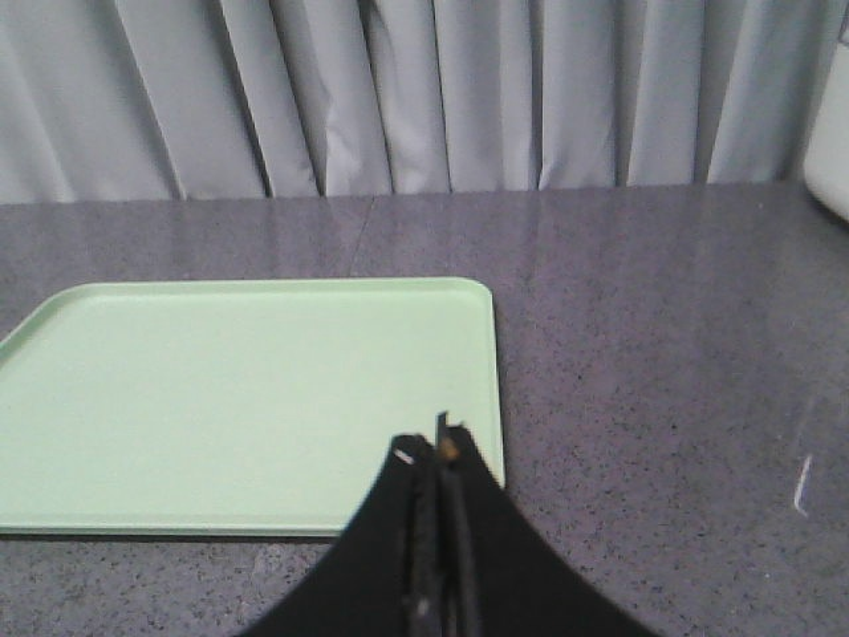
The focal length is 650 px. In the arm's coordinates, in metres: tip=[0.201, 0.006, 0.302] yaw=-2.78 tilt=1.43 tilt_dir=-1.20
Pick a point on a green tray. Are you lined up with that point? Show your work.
Green tray: pixel (214, 408)
Spot straight below the gripper: below the image
Offset right in the image ≈ -0.157 m
Offset up in the image ≈ 0.260 m
Image right, in the arm's axes = (cos(yaw), sin(yaw)) = (cos(-2.78), sin(-2.78)) = (-0.935, -0.354)
Image up, in the arm's axes = (-sin(yaw), cos(yaw)) = (0.354, -0.935)
Move = offset right × image right + offset up × image up = -0.157 × (-0.935, -0.354) + 0.260 × (0.354, -0.935) = (0.239, -0.188) m
Target = tip + move = (0.201, 0.006) + (0.239, -0.188) = (0.440, -0.182) m
Distance to move = √(0.239² + (-0.188)²) = 0.304 m
Lined up (within 0.02 m)? 0.304 ≥ 0.02, so no
